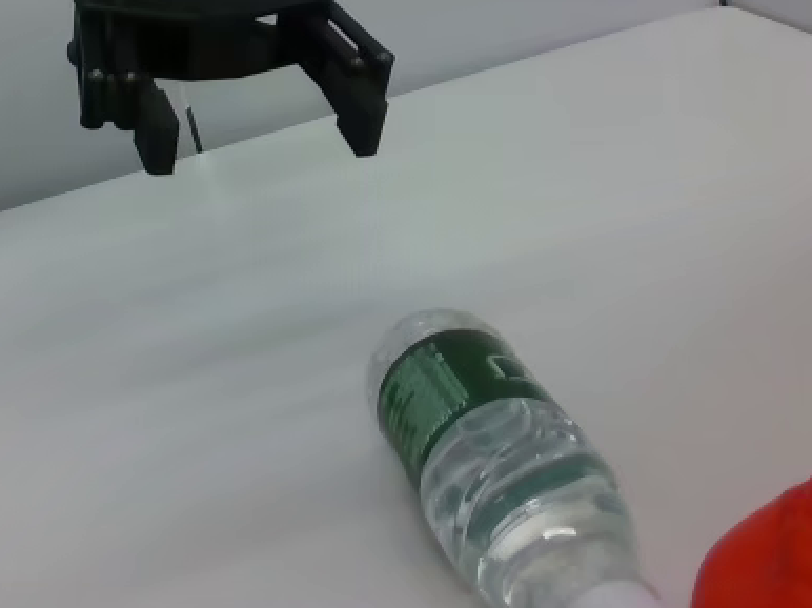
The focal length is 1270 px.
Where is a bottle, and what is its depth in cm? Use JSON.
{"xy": [508, 468], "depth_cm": 40.4}
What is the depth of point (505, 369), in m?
0.450
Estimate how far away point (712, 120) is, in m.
0.760
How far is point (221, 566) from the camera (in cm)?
47.7
